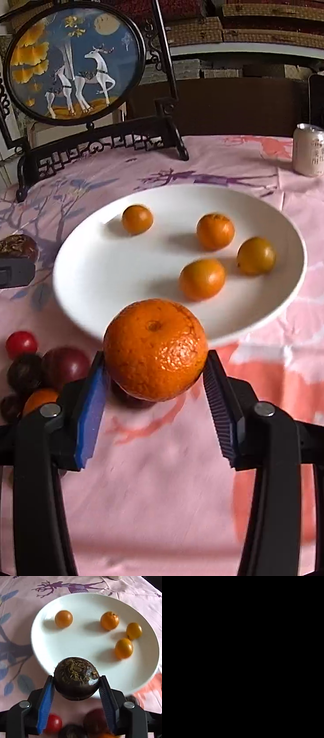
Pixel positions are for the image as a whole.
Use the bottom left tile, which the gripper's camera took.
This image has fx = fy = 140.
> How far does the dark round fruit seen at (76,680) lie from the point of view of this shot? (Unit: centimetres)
It's 10.7 cm away.
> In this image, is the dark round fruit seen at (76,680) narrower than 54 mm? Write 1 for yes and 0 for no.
1
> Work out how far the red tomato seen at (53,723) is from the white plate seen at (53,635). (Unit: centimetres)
Looks like 16.6 cm.
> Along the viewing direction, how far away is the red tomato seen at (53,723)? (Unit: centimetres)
Somewhere near 16.0 cm.
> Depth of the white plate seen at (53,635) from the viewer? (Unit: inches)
10.7 in or so.
